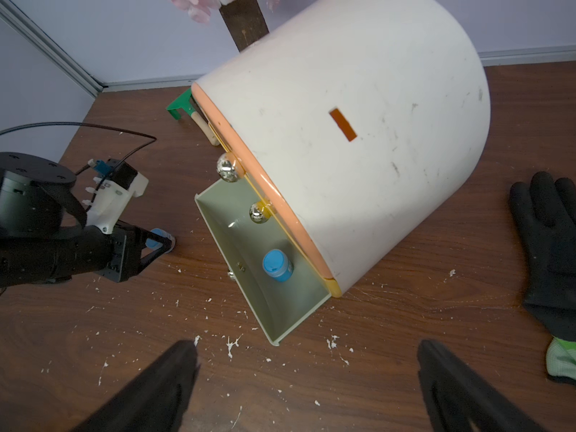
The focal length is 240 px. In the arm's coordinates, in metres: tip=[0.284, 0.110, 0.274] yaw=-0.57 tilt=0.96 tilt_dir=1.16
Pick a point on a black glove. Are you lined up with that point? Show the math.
Black glove: pixel (572, 269)
Going straight down, the gripper lands at: (340, 353)
Gap right in the picture ≈ 0.280 m
Gap up in the picture ≈ 0.083 m
Picture right, in the arm's axes = (cos(yaw), sin(yaw)) = (cos(-0.57), sin(-0.57)) = (0.842, -0.540)
Picture up, in the arm's axes = (-sin(yaw), cos(yaw)) = (0.540, 0.842)
Move = gap right * picture right + gap up * picture up = 0.280 * (0.842, -0.540) + 0.083 * (0.540, 0.842) = (0.281, -0.081) m
Goal = tip + move = (0.284, 0.110) + (0.281, -0.081) = (0.565, 0.029) m
Length of the move = sqrt(0.281^2 + (-0.081)^2) = 0.292 m
Lined up (within 0.02 m)? 0.292 >= 0.02, so no
